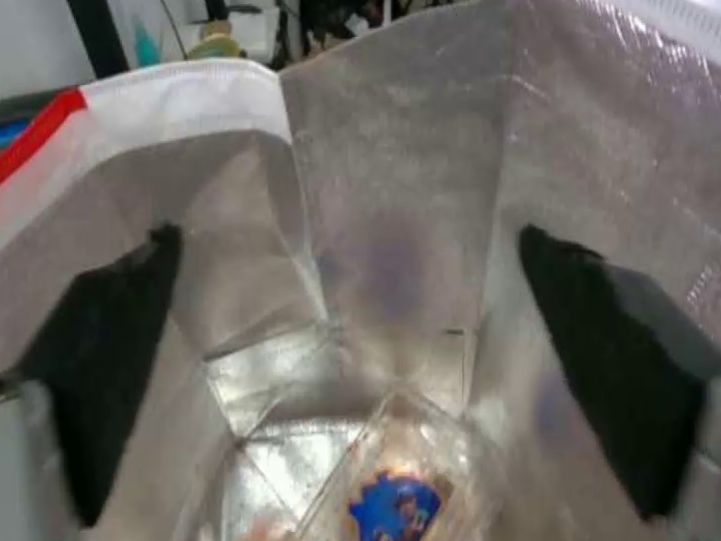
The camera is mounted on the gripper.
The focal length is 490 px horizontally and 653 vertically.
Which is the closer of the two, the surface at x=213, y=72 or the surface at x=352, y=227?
the surface at x=213, y=72
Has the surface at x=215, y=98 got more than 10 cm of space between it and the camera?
yes
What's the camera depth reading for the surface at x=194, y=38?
approx. 111.2 cm
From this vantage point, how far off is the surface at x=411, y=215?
approx. 26.9 cm
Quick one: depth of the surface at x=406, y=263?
approx. 29.1 cm
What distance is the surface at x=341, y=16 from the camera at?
approx. 207.4 cm
